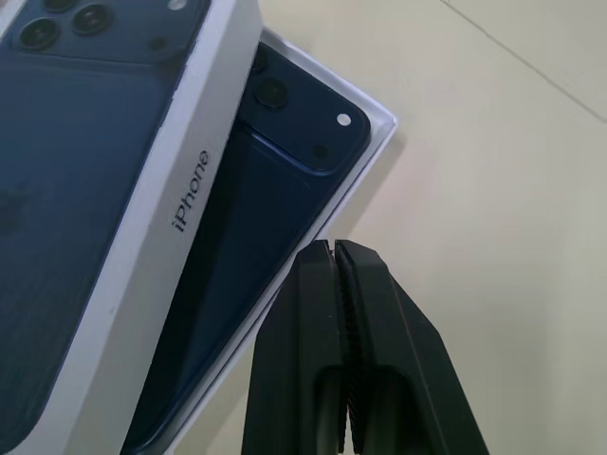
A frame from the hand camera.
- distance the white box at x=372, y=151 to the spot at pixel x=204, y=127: 8 cm
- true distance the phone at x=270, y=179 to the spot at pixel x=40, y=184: 7 cm
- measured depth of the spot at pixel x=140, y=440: 11 cm
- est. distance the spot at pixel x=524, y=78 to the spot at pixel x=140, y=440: 23 cm
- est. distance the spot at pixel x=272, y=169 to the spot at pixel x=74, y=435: 10 cm
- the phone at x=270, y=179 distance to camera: 14 cm
